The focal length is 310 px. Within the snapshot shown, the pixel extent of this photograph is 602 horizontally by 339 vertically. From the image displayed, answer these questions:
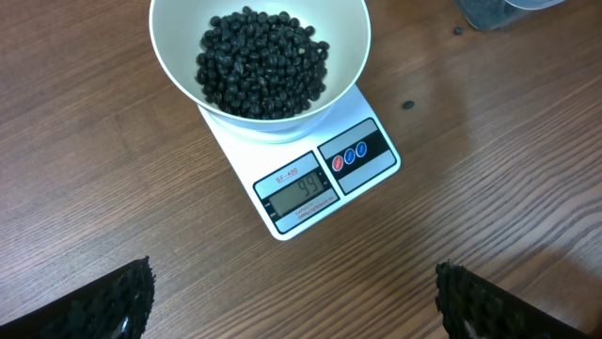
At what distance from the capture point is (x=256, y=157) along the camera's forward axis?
0.948 feet

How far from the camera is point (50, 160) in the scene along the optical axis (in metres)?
0.288

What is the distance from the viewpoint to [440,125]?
0.349 meters

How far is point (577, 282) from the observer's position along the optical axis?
330 millimetres

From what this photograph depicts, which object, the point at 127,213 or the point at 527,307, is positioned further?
the point at 127,213

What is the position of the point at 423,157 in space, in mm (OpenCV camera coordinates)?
(135, -14, 338)

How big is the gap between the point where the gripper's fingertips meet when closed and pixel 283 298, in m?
0.214

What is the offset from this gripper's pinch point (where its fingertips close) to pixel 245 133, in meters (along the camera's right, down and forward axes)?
(-0.049, -0.067, 0.179)

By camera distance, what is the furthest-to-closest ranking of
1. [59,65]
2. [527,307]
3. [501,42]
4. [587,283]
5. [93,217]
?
[501,42], [587,283], [59,65], [93,217], [527,307]

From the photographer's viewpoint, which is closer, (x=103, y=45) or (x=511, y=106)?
(x=103, y=45)

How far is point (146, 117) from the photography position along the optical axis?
308 mm

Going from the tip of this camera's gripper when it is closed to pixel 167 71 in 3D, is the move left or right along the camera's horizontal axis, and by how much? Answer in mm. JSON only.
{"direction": "left", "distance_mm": 92}

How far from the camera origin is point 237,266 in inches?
11.40

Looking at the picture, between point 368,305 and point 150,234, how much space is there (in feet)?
0.719

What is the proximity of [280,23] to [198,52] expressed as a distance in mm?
86

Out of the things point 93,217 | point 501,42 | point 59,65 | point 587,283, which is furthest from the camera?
point 501,42

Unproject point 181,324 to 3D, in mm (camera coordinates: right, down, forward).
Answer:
(-109, 139, 273)

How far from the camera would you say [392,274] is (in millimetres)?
307

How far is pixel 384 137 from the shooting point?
1.029 feet

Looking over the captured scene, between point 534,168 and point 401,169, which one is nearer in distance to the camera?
point 401,169

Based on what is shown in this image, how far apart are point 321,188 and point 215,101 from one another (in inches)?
4.99

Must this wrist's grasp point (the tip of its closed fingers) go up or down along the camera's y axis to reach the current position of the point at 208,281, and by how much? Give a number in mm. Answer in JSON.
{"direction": "down", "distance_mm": 69}

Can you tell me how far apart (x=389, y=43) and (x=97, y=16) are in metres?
0.327

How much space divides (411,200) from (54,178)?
13.93 inches

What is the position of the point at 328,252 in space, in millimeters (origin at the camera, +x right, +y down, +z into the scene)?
(27, 82, 303)

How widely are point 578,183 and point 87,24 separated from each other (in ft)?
1.903

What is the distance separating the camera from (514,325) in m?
0.066
